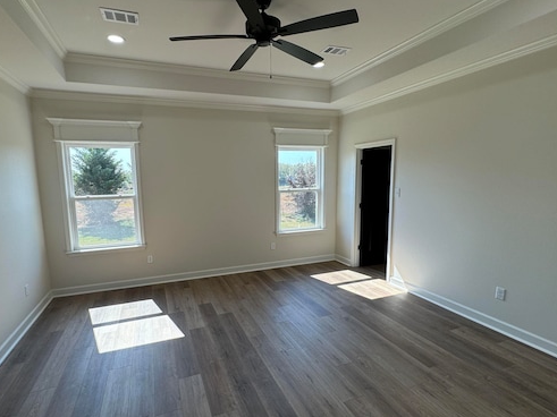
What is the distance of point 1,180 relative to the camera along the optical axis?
2.59 meters

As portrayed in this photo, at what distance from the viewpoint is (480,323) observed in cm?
327

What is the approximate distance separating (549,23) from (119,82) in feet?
13.2

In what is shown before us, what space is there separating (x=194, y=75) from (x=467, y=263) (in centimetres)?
394

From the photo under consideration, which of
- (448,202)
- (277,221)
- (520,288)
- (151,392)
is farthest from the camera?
(277,221)

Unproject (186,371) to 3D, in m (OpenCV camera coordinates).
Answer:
(-0.78, 1.36, 2.34)

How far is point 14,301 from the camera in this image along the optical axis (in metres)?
2.68

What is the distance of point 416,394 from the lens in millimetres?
2188

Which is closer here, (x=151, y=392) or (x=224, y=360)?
(x=151, y=392)

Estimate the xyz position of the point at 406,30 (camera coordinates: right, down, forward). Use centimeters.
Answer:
(120, -170, 290)

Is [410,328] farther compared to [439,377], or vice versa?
[410,328]

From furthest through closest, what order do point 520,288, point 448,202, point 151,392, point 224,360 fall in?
1. point 448,202
2. point 520,288
3. point 224,360
4. point 151,392

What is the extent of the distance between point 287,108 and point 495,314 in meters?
3.80

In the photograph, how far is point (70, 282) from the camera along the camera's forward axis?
12.3 feet

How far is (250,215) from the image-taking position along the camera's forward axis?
477cm

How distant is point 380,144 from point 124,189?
3.78 metres

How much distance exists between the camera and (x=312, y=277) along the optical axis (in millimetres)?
4654

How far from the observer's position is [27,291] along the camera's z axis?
2.98 m

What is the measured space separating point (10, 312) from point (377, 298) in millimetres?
4081

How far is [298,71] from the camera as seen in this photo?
12.9ft

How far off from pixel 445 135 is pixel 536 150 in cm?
90

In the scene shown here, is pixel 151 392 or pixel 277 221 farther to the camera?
pixel 277 221

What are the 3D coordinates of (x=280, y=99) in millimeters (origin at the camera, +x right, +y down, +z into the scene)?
(5, -1589, 4264)
